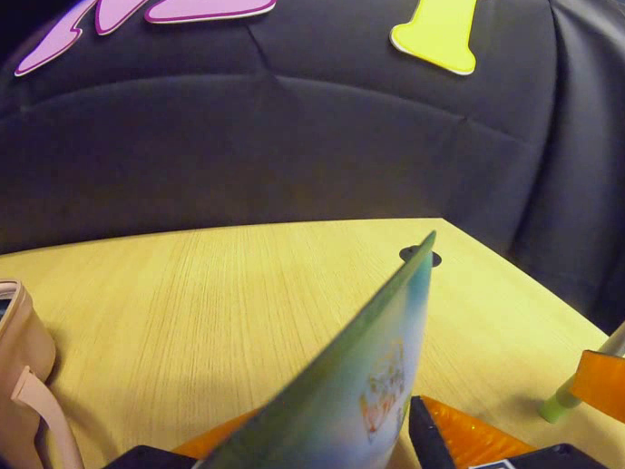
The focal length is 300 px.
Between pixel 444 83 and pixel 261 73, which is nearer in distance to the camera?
pixel 261 73

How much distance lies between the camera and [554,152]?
450mm

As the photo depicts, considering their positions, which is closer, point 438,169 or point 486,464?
point 486,464

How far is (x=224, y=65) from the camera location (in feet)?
0.912

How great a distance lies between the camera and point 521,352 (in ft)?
0.615

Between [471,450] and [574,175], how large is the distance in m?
0.669

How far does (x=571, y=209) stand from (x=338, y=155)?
1.742 feet

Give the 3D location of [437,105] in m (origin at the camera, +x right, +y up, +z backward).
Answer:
(0.179, 0.230, -0.374)

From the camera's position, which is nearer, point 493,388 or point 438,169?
point 493,388

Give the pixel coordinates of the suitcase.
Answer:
[6, 373]

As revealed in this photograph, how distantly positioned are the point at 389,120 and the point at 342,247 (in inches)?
8.49

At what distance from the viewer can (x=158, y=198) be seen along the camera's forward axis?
356 millimetres

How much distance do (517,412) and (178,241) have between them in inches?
17.06

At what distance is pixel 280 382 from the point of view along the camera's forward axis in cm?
18.1

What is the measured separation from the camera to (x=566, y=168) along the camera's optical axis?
43.9cm

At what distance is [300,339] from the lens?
8.67 inches

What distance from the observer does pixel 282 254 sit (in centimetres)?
35.6

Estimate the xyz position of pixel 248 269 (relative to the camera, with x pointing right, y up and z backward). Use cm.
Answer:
(-7.3, -4.4, -32.0)
